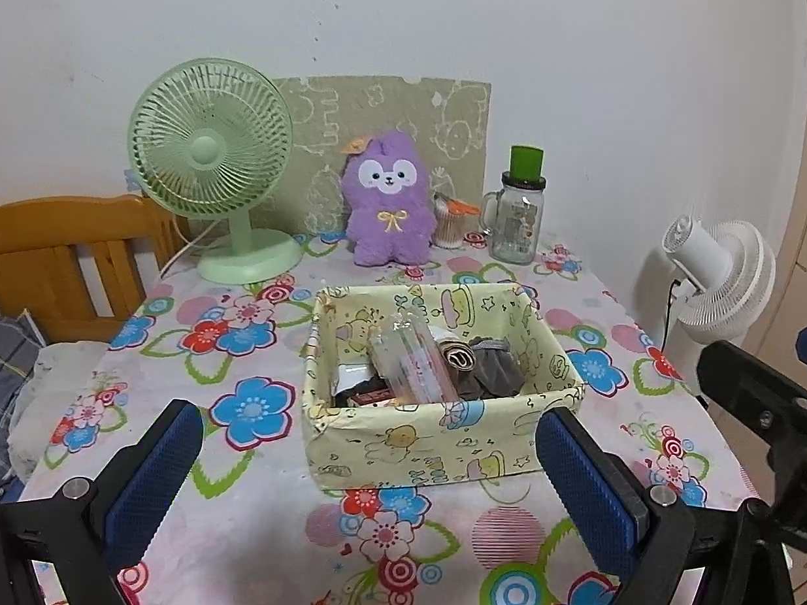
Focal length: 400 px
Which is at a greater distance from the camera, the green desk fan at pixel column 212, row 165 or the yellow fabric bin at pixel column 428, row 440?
The green desk fan.
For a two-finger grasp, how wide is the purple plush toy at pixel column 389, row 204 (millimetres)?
My estimate is 128 millimetres.
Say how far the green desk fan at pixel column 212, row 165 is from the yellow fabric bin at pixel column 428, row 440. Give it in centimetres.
38.4 centimetres
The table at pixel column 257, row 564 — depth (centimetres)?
It's about 22.7 centimetres away.
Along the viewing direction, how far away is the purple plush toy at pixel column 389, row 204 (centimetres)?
It's 58.7 centimetres away.
